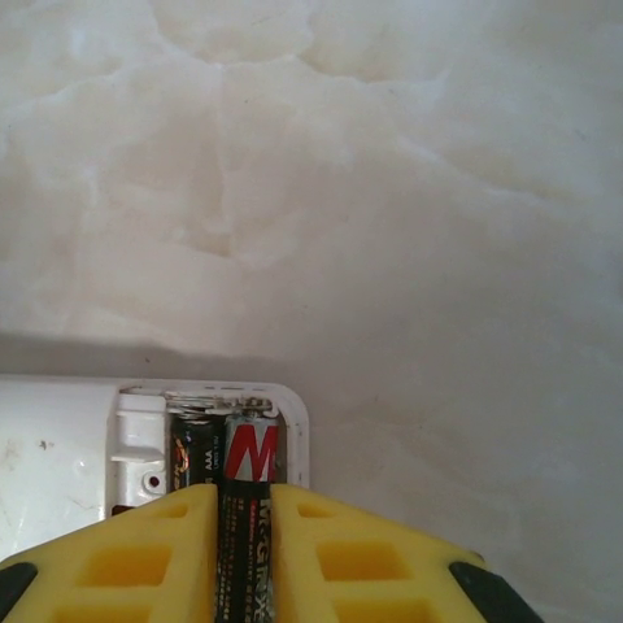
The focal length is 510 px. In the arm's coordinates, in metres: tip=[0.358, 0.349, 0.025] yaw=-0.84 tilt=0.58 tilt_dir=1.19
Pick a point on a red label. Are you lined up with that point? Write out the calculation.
Red label: at (245, 447)
Going straight down, the gripper lands at: (245, 509)
Offset right in the picture ≈ 0.001 m
Offset up in the picture ≈ 0.011 m
Picture right, in the arm's axes = (cos(yaw), sin(yaw)) = (cos(-0.84), sin(-0.84)) = (0.667, -0.745)
Picture up, in the arm's axes = (-sin(yaw), cos(yaw)) = (0.745, 0.667)
Move = offset right * picture right + offset up * picture up = 0.001 * (0.667, -0.745) + 0.011 * (0.745, 0.667) = (0.009, 0.007) m
New position = tip + move = (0.358, 0.349) + (0.009, 0.007) = (0.367, 0.356) m
Distance to move = sqrt(0.009^2 + 0.007^2) = 0.011 m
Lined up (within 0.02 m)? 0.011 < 0.02, so yes
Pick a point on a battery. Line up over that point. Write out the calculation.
Battery: at (196, 438)
Going straight down, the gripper lands at: (245, 509)
Offset right in the picture ≈ -0.009 m
Offset up in the picture ≈ 0.012 m
Picture right, in the arm's axes = (cos(yaw), sin(yaw)) = (cos(-0.84), sin(-0.84)) = (0.667, -0.745)
Picture up, in the arm's axes = (-sin(yaw), cos(yaw)) = (0.745, 0.667)
Move = offset right * picture right + offset up * picture up = -0.009 * (0.667, -0.745) + 0.012 * (0.745, 0.667) = (0.003, 0.015) m
New position = tip + move = (0.358, 0.349) + (0.003, 0.015) = (0.361, 0.364) m
Distance to move = sqrt(0.003^2 + 0.015^2) = 0.015 m
Already lined up (within 0.02 m)? 0.015 < 0.02, so yes
